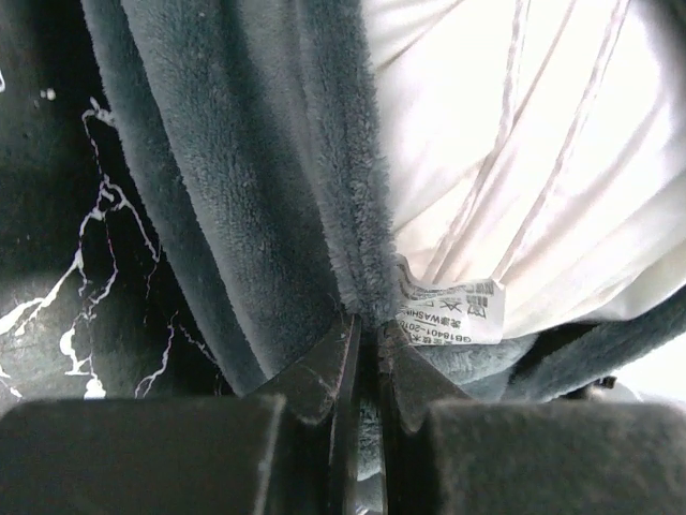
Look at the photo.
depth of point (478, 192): 16.0 cm.
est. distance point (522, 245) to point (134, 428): 15.8 cm.
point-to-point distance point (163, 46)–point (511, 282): 13.7 cm.
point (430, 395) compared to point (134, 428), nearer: Point (134, 428).
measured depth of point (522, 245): 16.8 cm.
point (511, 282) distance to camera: 17.2 cm.
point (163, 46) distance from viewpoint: 12.7 cm.
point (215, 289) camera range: 17.9 cm.
